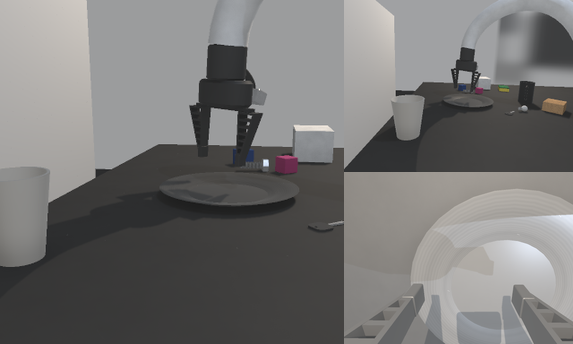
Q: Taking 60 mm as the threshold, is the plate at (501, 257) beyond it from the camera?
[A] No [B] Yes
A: [B]
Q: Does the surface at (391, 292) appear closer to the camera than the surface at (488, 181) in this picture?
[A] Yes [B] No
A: [B]
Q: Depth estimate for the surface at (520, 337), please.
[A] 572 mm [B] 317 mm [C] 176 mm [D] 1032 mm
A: [C]
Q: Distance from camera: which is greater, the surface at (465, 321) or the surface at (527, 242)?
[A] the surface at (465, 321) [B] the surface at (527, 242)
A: [A]
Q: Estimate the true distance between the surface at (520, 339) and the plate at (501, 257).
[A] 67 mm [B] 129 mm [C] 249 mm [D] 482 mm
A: [B]
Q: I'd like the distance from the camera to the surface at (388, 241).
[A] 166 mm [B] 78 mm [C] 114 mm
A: [A]
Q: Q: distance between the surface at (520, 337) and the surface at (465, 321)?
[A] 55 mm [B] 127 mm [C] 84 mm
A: [C]
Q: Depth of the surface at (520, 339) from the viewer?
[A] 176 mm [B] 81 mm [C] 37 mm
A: [A]
